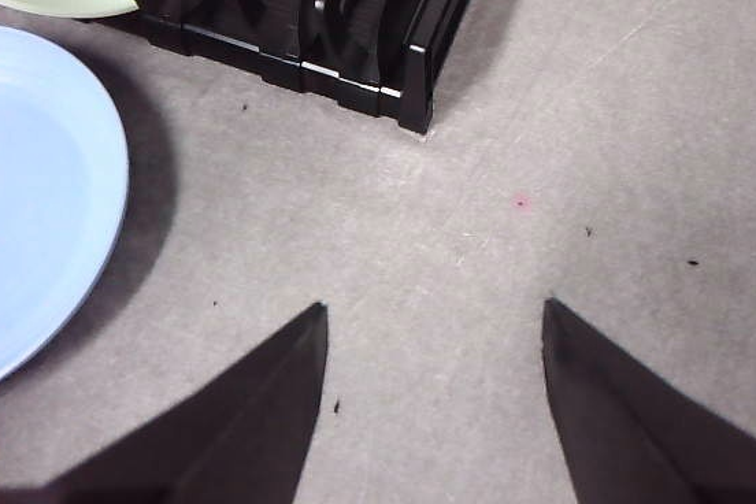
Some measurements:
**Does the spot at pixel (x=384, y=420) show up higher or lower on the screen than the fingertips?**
lower

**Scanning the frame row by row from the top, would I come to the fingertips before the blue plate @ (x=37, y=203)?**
no

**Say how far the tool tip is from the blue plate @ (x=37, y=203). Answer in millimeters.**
278 mm

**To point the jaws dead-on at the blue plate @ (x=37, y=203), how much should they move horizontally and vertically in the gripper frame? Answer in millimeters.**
left by 201 mm; down by 56 mm

